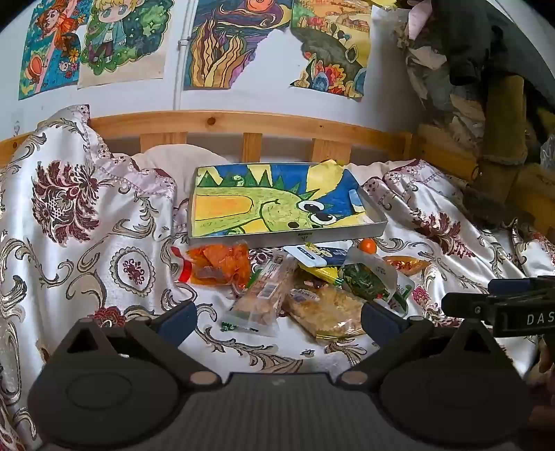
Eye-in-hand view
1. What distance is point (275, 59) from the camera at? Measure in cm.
Approximately 57.1 cm.
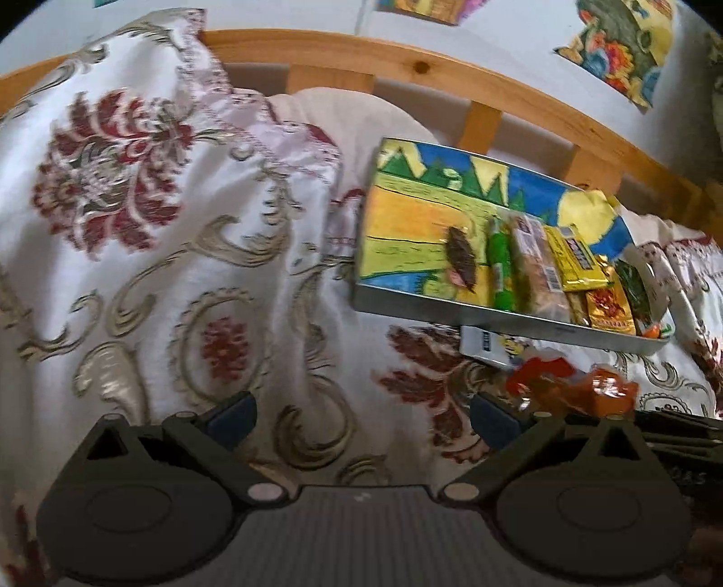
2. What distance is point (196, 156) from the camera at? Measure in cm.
Approximately 26.4 cm.
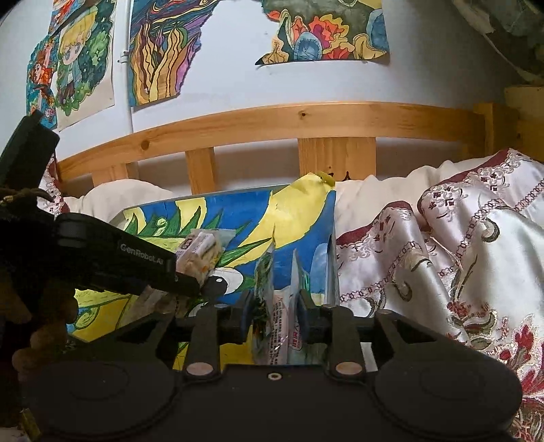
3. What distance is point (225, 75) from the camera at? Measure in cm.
Approximately 39.5 cm.
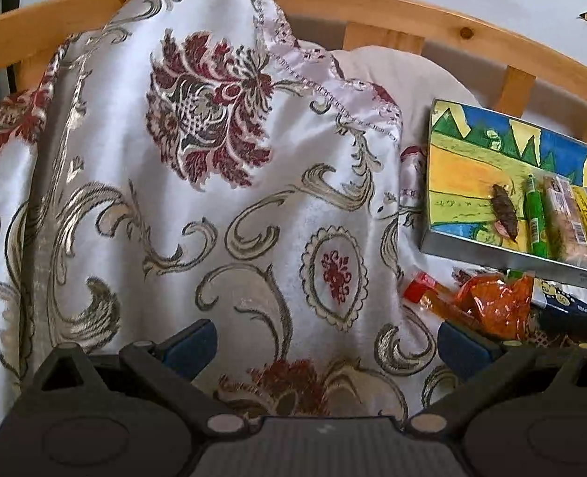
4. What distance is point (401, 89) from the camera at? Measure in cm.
Approximately 42.0 cm.
